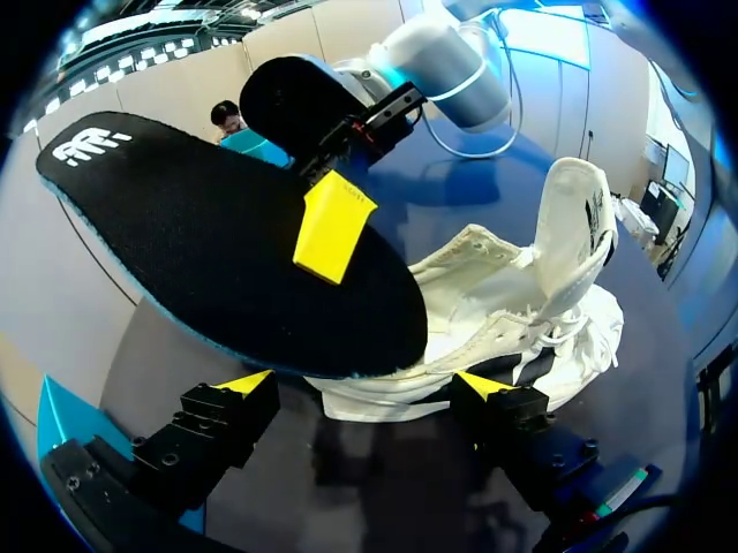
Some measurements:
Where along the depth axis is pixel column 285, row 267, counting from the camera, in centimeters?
8.0 cm
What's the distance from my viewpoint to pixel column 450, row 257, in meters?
0.137 m
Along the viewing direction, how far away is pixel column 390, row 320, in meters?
0.110 m
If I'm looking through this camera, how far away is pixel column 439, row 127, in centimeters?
67.1 cm
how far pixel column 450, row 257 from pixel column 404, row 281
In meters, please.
0.032 m
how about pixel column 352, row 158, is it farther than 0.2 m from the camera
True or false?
false
